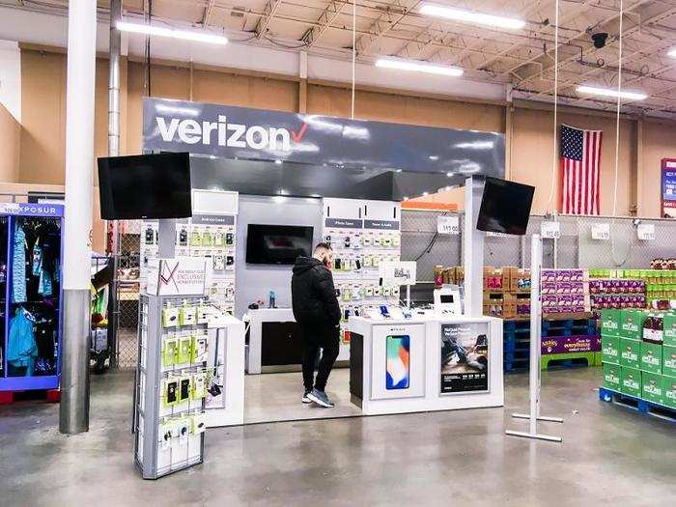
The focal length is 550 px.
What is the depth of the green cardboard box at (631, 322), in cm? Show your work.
Opposite edges: (633, 309), (633, 339)
True size ≈ 32.8 cm
Size in the image = 339 - 309 = 30 px
Depth = focal length × true size / size in the image = 550 × 32.8 / 30 = 601.3 cm
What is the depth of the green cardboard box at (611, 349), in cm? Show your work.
Opposite edges: (610, 336), (610, 363)
True size ≈ 31.4 cm
Size in the image = 363 - 336 = 27 px
Depth = focal length × true size / size in the image = 550 × 31.4 / 27 = 639.6 cm
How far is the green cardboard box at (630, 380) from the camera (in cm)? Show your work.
Opposite edges: (631, 367), (631, 396)
True size ≈ 31.2 cm
Size in the image = 396 - 367 = 29 px
Depth = focal length × true size / size in the image = 550 × 31.2 / 29 = 591.7 cm
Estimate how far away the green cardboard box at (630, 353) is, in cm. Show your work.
Opposite edges: (630, 339), (630, 367)
True size ≈ 30.8 cm
Size in the image = 367 - 339 = 28 px
Depth = focal length × true size / size in the image = 550 × 30.8 / 28 = 605.0 cm
